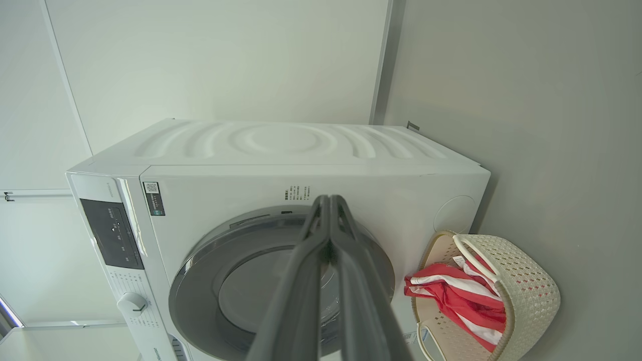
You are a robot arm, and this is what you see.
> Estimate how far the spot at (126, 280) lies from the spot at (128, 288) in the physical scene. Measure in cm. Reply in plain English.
The segment joining the spot at (128, 288) and the spot at (126, 280) has a length of 2.6 cm.
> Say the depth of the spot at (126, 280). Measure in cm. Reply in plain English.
The z-distance from the camera to the spot at (126, 280) is 52.7 cm.
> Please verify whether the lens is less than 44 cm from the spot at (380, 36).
no
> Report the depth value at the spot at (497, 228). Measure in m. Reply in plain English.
The spot at (497, 228) sits 0.521 m from the camera.
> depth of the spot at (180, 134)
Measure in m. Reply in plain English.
The distance from the camera to the spot at (180, 134) is 0.621 m.
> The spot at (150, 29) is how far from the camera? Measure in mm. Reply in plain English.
In this image, the depth of the spot at (150, 29) is roughly 792 mm.
